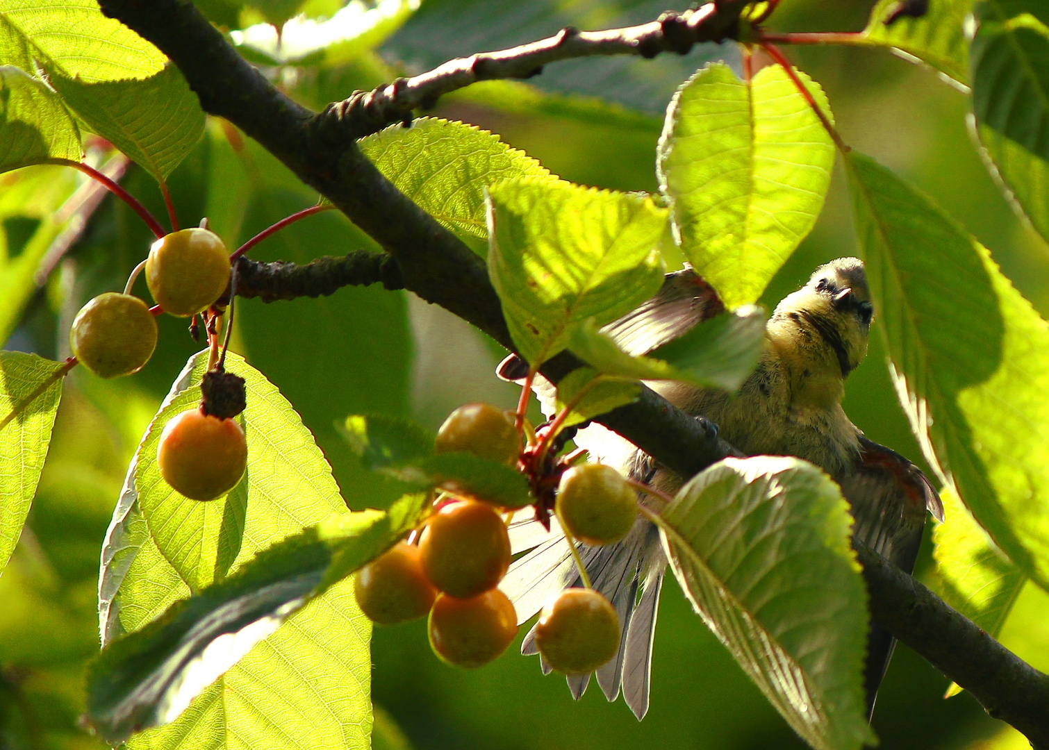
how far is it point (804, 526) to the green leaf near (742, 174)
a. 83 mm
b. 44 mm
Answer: a.
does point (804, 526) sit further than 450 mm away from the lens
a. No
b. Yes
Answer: a.
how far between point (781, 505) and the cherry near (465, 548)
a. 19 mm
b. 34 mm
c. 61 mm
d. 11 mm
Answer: c.
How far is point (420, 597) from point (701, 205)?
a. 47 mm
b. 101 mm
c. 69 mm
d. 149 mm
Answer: b.
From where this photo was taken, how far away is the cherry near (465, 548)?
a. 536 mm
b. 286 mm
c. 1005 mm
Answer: b.
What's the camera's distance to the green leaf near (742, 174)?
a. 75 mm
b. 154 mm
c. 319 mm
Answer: c.
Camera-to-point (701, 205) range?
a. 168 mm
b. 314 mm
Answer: b.
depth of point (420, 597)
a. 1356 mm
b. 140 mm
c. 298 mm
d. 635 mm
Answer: c.
